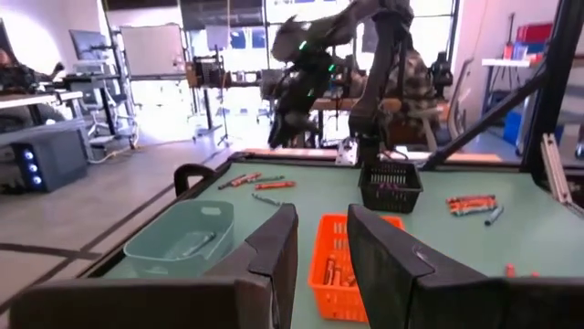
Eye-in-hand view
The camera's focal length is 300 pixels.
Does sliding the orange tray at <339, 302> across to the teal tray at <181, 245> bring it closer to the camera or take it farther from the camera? farther
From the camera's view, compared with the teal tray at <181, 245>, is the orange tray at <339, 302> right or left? right
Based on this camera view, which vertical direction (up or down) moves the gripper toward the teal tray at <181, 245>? down
